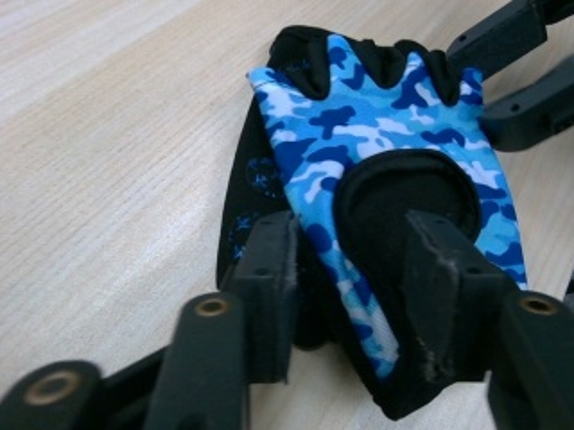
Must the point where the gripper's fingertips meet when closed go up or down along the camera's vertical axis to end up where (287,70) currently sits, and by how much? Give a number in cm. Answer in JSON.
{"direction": "up", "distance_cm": 5.7}

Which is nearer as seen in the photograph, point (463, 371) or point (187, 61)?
point (463, 371)

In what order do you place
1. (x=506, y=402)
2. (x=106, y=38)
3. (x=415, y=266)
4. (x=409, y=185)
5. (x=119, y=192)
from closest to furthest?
(x=506, y=402) → (x=415, y=266) → (x=409, y=185) → (x=119, y=192) → (x=106, y=38)

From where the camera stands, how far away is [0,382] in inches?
4.06

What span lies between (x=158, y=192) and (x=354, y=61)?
79 mm

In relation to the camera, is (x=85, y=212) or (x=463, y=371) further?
(x=85, y=212)

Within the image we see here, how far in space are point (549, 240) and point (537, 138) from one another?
1.87 inches

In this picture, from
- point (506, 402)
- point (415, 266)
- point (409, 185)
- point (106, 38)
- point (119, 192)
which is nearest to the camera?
point (506, 402)

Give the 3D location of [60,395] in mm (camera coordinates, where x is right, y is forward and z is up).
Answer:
(-30, 54, -24)

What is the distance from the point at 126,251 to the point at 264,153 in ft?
0.168

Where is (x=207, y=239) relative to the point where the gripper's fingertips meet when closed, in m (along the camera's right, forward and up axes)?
(-0.044, 0.015, 0.000)

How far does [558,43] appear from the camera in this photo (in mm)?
210

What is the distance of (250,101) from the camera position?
0.500 ft

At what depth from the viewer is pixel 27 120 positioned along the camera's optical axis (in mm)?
132

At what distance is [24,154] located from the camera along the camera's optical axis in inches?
5.02

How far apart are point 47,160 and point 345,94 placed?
97 mm

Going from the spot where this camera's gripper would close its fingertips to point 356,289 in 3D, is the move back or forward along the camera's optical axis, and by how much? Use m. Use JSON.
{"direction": "back", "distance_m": 0.021}

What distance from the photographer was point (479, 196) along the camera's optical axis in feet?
0.408

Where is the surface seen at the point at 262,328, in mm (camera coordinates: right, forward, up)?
(-4, 72, -21)

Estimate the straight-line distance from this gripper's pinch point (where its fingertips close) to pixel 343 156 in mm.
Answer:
26

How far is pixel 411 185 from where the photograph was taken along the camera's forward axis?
0.108 metres

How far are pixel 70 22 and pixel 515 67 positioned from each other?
0.670 feet

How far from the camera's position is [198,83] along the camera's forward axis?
15.1 centimetres

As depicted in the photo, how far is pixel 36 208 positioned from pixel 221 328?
89 millimetres

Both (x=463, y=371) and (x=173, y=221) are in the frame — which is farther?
(x=173, y=221)

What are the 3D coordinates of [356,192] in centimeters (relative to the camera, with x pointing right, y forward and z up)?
(1.8, 9.9, 0.6)

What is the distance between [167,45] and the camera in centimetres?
15.6
